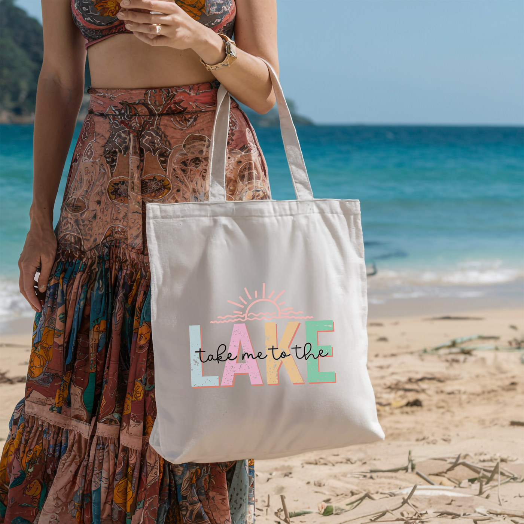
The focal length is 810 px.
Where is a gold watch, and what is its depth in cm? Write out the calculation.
Pixel: (228, 54)
Edge pixels: (213, 70), (233, 40)
Size in pixels = √((233 - 213)² + (70 - 40)²) = 36 px
Physical size ≈ 5.7 cm
Distance from the camera = focal length × physical size / size in pixels = 810 × 5.7 / 36 = 128.2 cm
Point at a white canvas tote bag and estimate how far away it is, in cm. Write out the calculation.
Pixel: (259, 318)
Edge pixels: (262, 457), (268, 67)
Size in pixels = √((268 - 262)² + (457 - 67)²) = 390 px
Physical size ≈ 63.1 cm
Distance from the camera = focal length × physical size / size in pixels = 810 × 63.1 / 390 = 131.1 cm
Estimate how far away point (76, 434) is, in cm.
143.8
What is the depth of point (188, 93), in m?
1.387
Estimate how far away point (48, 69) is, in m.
1.468
